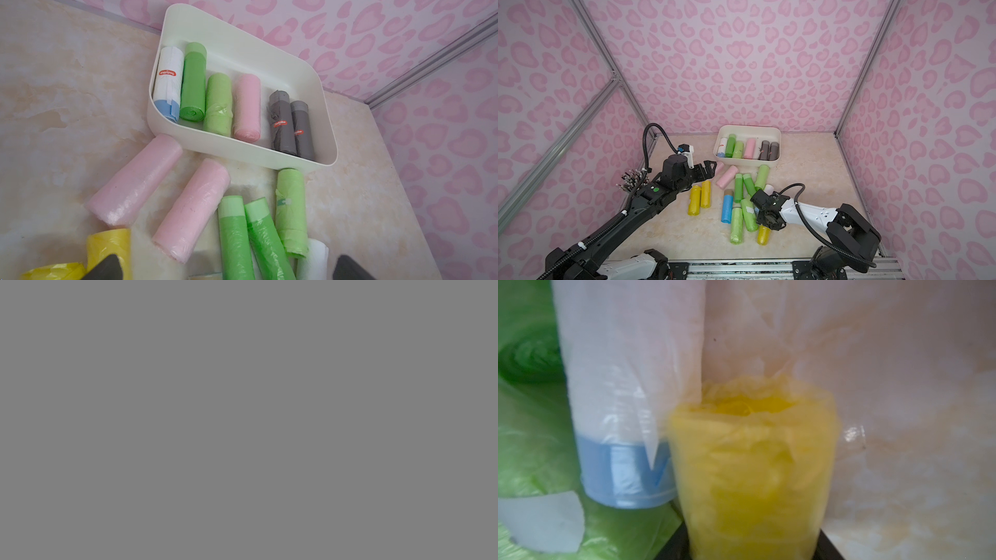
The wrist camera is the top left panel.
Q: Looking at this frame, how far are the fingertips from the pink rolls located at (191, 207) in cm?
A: Approx. 19.6 cm.
